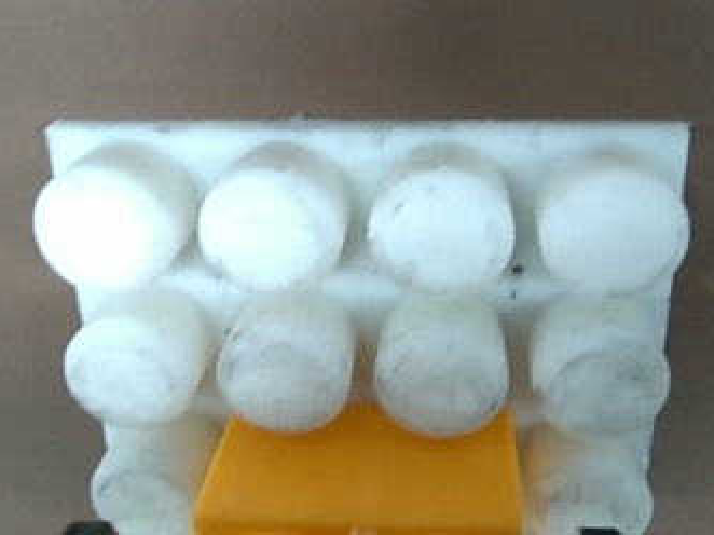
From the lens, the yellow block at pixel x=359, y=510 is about 16 centimeters away.
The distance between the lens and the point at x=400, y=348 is 16 centimeters.
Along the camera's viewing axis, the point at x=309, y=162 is 16 centimeters out.
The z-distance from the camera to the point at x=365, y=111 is 17 centimeters.
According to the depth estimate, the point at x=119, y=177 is 16 centimeters from the camera.
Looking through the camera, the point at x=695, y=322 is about 18 centimeters away.
